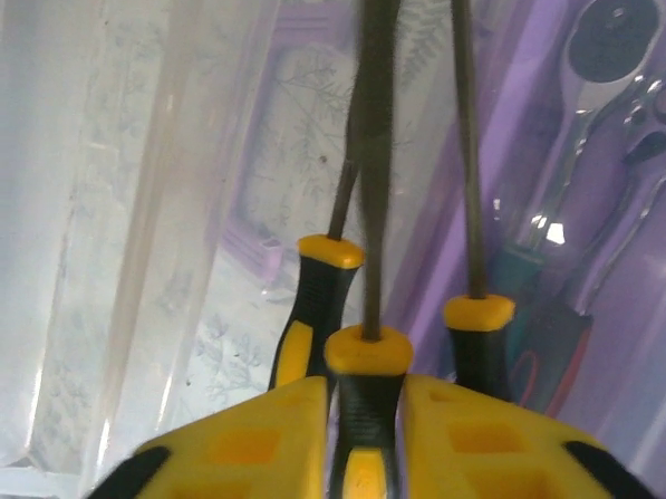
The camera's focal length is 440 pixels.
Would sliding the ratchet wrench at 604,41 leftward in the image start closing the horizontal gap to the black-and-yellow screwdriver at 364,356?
yes
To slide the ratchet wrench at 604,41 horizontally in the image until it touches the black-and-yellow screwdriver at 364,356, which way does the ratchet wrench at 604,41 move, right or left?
left
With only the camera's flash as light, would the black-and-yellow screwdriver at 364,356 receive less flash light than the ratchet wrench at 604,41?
no
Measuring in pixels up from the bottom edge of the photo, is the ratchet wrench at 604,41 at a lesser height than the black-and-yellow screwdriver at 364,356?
no
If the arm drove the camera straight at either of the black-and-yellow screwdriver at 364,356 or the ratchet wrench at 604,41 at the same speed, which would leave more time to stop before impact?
the ratchet wrench
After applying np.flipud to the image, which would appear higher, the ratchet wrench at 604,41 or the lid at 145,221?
the lid
